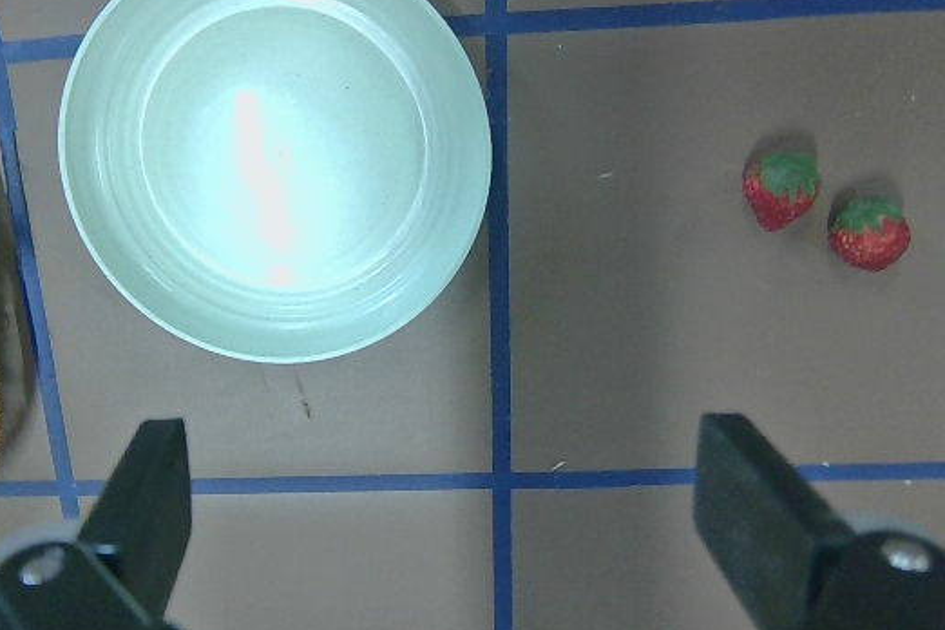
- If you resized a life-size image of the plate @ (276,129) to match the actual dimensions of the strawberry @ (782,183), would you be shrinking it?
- yes
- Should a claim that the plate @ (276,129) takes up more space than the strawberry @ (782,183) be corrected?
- no
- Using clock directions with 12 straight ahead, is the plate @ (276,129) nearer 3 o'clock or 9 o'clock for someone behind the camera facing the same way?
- 9 o'clock
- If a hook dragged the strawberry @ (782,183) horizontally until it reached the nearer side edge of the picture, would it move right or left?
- right
